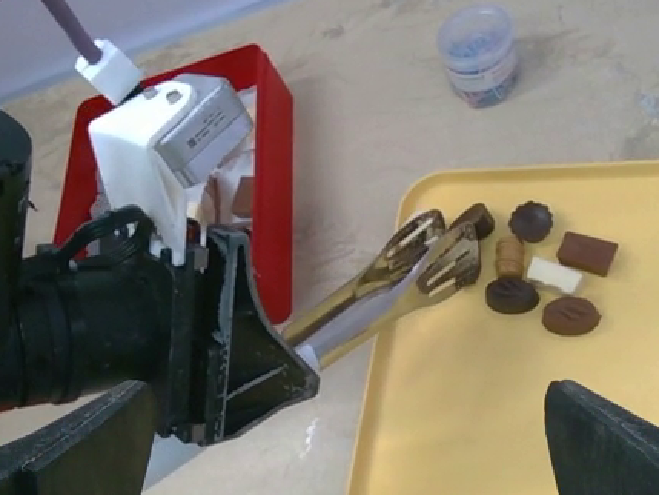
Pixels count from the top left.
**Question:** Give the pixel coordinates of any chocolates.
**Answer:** (544, 277)

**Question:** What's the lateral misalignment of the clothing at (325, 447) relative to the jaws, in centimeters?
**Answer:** not in frame

